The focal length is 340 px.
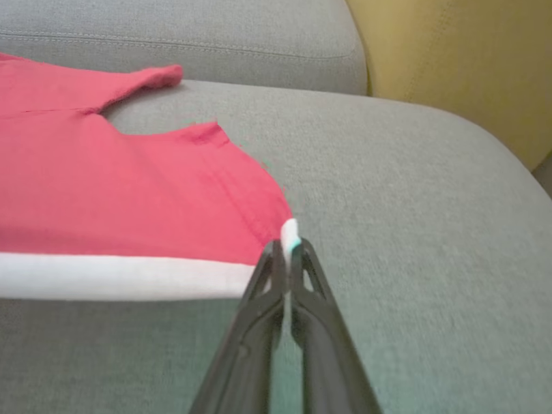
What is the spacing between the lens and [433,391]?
15.3cm

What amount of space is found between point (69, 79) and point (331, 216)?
0.751ft

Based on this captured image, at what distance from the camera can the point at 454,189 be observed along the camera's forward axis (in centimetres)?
25.4

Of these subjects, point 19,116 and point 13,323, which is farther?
point 19,116

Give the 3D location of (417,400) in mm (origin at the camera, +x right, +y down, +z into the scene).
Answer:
(66, 90, 149)

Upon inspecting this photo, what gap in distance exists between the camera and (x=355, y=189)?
0.234 metres

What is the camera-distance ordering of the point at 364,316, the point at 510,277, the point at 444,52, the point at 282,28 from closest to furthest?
the point at 364,316, the point at 510,277, the point at 444,52, the point at 282,28

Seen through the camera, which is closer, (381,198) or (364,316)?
(364,316)

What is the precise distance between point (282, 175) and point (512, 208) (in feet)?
0.601

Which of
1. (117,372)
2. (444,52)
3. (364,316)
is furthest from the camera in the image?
(444,52)

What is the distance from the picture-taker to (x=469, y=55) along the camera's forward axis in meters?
0.398

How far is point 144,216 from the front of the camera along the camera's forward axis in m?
0.175

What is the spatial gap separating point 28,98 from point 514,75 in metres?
0.508

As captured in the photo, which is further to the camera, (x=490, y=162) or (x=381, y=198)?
(x=490, y=162)

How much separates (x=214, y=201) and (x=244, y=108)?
0.421 ft

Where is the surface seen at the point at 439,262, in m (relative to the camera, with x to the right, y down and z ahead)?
(0.100, 0.034, 0.203)

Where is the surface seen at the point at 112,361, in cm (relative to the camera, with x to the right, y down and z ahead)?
(-7.0, 6.6, 14.2)

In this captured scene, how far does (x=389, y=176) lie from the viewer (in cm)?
25.0

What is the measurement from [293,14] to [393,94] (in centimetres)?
17.7

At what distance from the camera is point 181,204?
18.4cm

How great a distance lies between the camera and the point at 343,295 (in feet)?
0.584

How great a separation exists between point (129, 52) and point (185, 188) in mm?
312

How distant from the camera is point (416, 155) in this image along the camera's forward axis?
0.277 m
